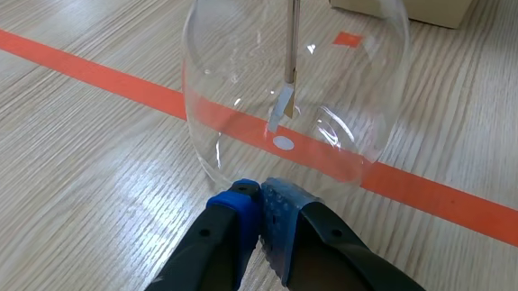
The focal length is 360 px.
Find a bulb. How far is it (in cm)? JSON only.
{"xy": [322, 138], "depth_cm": 19.4}
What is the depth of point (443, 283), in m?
0.145
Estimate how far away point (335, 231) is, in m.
0.109
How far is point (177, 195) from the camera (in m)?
0.179
